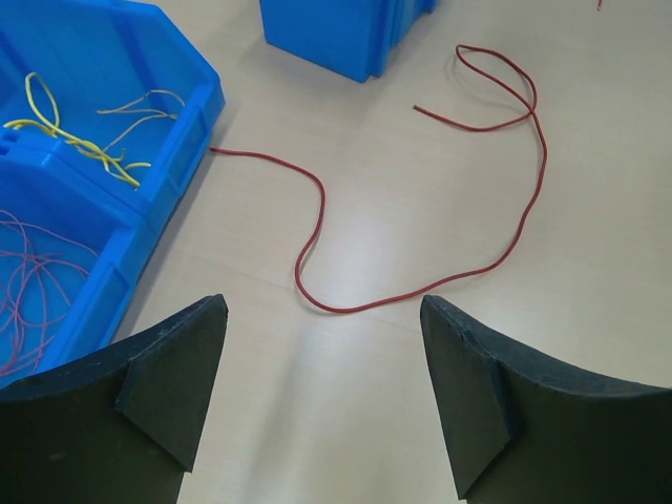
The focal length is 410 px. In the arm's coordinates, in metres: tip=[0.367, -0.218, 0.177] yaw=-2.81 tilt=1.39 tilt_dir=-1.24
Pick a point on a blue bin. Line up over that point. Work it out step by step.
Blue bin: at (349, 37)
Where the gripper would land: (329, 392)
Gap right in the image ≈ 0.019 m
Gap up in the image ≈ 0.325 m
Image right, in the arm's axes = (cos(yaw), sin(yaw)) = (cos(-2.81), sin(-2.81)) = (-0.946, -0.326)
Image up, in the arm's axes = (-sin(yaw), cos(yaw)) = (0.326, -0.946)
Move = gap right · image right + gap up · image up = 0.019 · (-0.946, -0.326) + 0.325 · (0.326, -0.946) = (0.088, -0.314) m
Target = tip + move = (0.367, -0.218) + (0.088, -0.314) = (0.455, -0.532) m
Length of the move = √(0.088² + (-0.314)²) = 0.326 m
Already lined up (within 0.02 m)? 0.326 ≥ 0.02, so no
